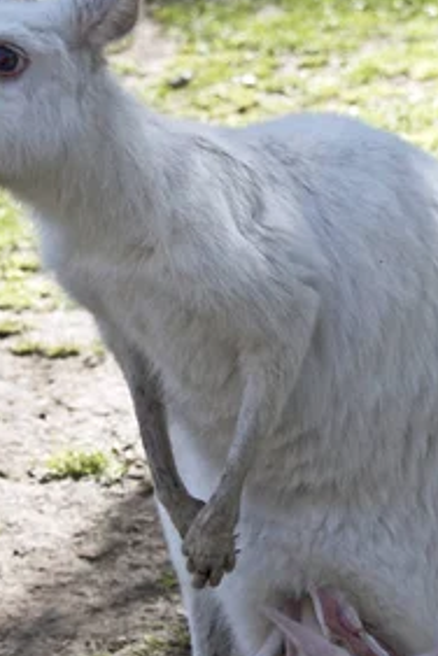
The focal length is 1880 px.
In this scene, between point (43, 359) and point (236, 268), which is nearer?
point (236, 268)

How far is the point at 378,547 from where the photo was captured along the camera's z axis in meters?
3.08

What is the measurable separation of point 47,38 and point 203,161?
0.35 metres

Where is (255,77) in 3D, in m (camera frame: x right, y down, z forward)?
(0.13, -0.89, 6.77)

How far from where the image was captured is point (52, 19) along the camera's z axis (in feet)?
9.19

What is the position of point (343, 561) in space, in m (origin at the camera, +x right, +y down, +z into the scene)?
(0.20, 0.38, 3.07)

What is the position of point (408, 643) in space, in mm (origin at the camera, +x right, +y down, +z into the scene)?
(317, 527, 3108)

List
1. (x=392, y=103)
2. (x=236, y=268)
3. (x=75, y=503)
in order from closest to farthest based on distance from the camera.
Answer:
(x=236, y=268) → (x=75, y=503) → (x=392, y=103)

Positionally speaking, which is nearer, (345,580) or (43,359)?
(345,580)

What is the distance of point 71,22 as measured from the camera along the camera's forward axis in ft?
9.18

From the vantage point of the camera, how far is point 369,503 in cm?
310

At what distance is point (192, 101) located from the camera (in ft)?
21.7

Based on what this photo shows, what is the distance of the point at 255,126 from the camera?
336cm

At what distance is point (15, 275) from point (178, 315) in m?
2.76

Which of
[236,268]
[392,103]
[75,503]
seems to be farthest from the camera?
[392,103]

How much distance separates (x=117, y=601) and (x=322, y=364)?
3.90 feet

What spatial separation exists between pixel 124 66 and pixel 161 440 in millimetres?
3997

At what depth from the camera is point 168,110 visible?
6.59m

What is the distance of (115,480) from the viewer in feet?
14.8

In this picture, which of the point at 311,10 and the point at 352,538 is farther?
the point at 311,10

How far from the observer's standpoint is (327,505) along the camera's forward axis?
309 centimetres

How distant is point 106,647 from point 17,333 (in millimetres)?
1568

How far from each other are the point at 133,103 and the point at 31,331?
7.82 ft
